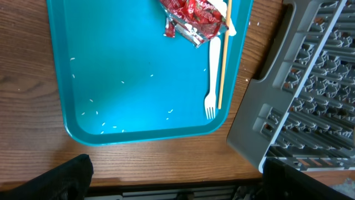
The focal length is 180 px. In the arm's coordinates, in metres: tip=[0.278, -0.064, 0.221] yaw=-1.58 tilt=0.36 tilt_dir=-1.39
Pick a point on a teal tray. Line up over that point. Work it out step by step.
Teal tray: at (111, 111)
Where the gripper would land: (129, 70)
Offset right in the picture ≈ -0.036 m
Offset up in the picture ≈ -0.067 m
Picture right, in the arm's axes = (cos(yaw), sin(yaw)) = (cos(-1.58), sin(-1.58)) = (-0.009, -1.000)
Picture up, in the arm's axes = (-sin(yaw), cos(yaw)) = (1.000, -0.009)
Move = offset right × picture right + offset up × picture up = -0.036 × (-0.009, -1.000) + (-0.067) × (1.000, -0.009) = (-0.067, 0.037) m
New position = tip + move = (0.278, -0.064) + (-0.067, 0.037) = (0.211, -0.027) m
Length of the move = √((-0.067)² + 0.037²) = 0.077 m
Lined up before moving (within 0.02 m)? 0.077 ≥ 0.02, so no
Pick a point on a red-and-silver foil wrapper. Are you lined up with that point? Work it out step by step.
Red-and-silver foil wrapper: at (193, 16)
Where the gripper would land: (129, 70)
Offset right in the picture ≈ 0.087 m
Offset up in the picture ≈ 0.081 m
Picture right, in the arm's axes = (cos(yaw), sin(yaw)) = (cos(-1.58), sin(-1.58)) = (-0.009, -1.000)
Picture up, in the arm's axes = (-sin(yaw), cos(yaw)) = (1.000, -0.009)
Move = offset right × picture right + offset up × picture up = 0.087 × (-0.009, -1.000) + 0.081 × (1.000, -0.009) = (0.080, -0.088) m
New position = tip + move = (0.278, -0.064) + (0.080, -0.088) = (0.358, -0.152) m
Length of the move = √(0.080² + (-0.088)²) = 0.119 m
Lined up (within 0.02 m)? 0.119 ≥ 0.02, so no
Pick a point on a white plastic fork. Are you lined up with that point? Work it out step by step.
White plastic fork: at (212, 72)
Where the gripper would land: (129, 70)
Offset right in the picture ≈ 0.149 m
Offset up in the picture ≈ -0.012 m
Picture right, in the arm's axes = (cos(yaw), sin(yaw)) = (cos(-1.58), sin(-1.58)) = (-0.009, -1.000)
Picture up, in the arm's axes = (-sin(yaw), cos(yaw)) = (1.000, -0.009)
Move = offset right × picture right + offset up × picture up = 0.149 × (-0.009, -1.000) + (-0.012) × (1.000, -0.009) = (-0.013, -0.149) m
New position = tip + move = (0.278, -0.064) + (-0.013, -0.149) = (0.265, -0.213) m
Length of the move = √((-0.013)² + (-0.149)²) = 0.150 m
Lined up (within 0.02 m)? 0.150 ≥ 0.02, so no
